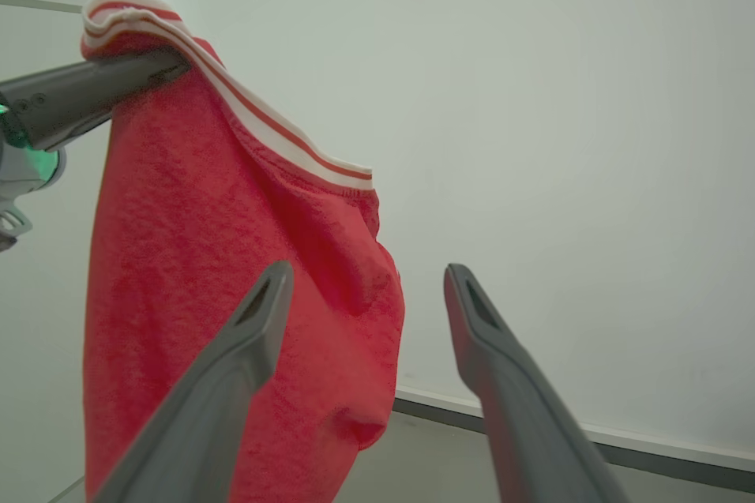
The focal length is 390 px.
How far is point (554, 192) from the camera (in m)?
0.567
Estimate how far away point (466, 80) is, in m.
0.572
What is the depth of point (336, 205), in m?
0.191
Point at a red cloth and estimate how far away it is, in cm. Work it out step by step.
Pixel: (228, 200)
Edges: (91, 249), (383, 248)
Apparent size = √((383 - 91)² + (249 - 248)²) = 292 px
Real size ≈ 13.2 cm
Depth = focal length · real size / apparent size = 390 · 13.2 / 292 = 17.6 cm
